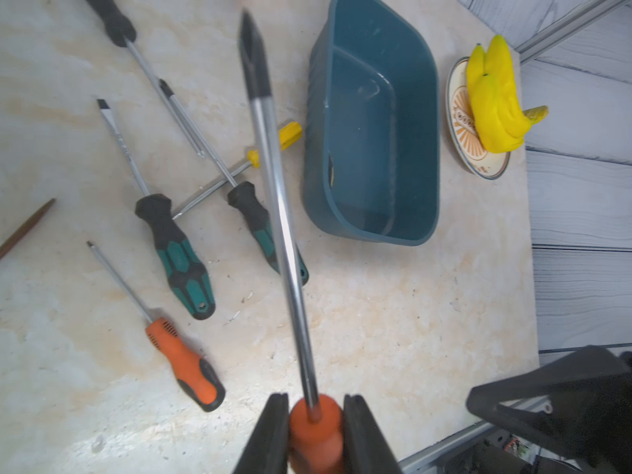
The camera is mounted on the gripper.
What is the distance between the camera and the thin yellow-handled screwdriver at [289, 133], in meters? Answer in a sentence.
The estimated depth of the thin yellow-handled screwdriver at [289, 133] from the camera is 0.281 meters.
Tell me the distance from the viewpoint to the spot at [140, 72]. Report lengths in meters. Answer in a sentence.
From the viewpoint of this photo, the spot at [140, 72] is 0.227 meters away.
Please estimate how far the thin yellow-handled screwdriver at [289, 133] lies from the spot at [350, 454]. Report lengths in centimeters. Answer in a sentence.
The segment joining the thin yellow-handled screwdriver at [289, 133] and the spot at [350, 454] has a length of 26.8 centimeters.
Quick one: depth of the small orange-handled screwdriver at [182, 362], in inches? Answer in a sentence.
Along the camera's viewing axis, the small orange-handled screwdriver at [182, 362] is 8.0 inches out.
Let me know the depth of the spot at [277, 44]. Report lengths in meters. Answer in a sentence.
The depth of the spot at [277, 44] is 0.303 meters.
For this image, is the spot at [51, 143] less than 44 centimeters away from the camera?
yes
